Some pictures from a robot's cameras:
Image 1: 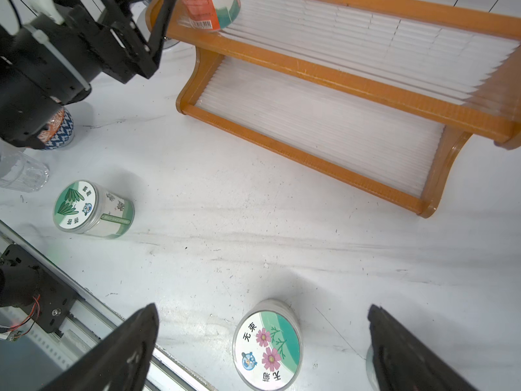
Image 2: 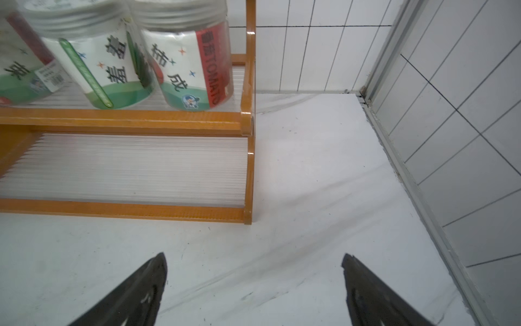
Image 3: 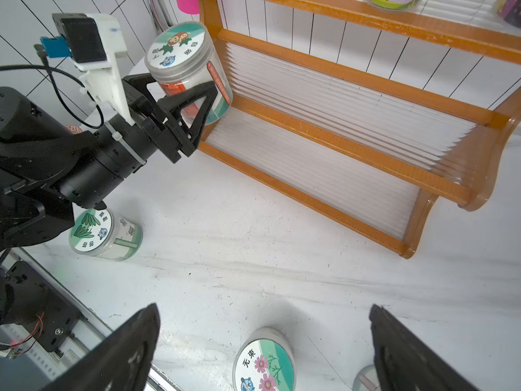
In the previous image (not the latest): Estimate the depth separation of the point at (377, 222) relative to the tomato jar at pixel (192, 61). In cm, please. around 12.3 cm
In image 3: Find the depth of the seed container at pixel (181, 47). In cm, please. around 27.4 cm
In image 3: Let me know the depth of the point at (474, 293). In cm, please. around 36.1 cm
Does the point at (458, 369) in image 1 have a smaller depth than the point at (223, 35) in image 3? yep
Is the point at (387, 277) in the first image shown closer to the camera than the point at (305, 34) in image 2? yep
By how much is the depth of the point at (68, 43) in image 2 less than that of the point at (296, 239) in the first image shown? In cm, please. 21.4 cm
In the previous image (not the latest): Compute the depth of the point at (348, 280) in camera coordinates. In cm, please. around 9.1 cm
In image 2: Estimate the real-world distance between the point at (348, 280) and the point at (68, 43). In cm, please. around 26.1 cm
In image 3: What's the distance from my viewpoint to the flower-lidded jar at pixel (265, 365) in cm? around 28.4 cm
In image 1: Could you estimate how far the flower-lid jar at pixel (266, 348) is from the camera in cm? around 25.2 cm
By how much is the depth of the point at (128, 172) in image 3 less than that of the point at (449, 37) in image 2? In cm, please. 5.7 cm
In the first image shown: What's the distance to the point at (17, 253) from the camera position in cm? around 43.0 cm
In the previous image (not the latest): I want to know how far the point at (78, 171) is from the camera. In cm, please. around 34.8 cm
